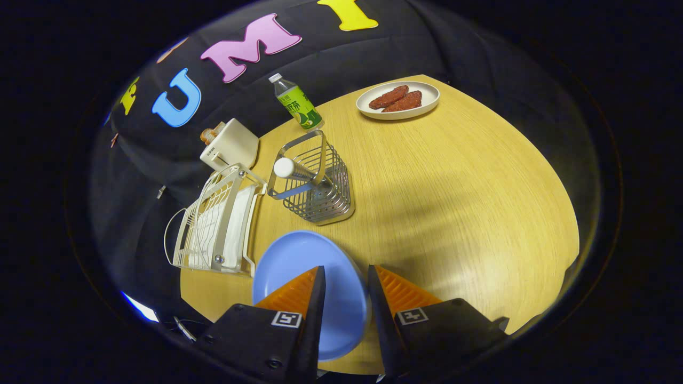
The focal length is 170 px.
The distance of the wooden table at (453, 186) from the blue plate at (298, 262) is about 23.9 centimetres.
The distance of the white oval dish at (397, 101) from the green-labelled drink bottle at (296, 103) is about 24.0 centimetres.
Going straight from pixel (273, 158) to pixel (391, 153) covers 35.1 centimetres.
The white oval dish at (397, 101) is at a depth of 32.6 centimetres.
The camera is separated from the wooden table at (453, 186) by 19.8 centimetres.
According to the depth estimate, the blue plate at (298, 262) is 22.2 centimetres from the camera.
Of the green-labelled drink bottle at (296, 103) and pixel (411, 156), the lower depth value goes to pixel (411, 156).
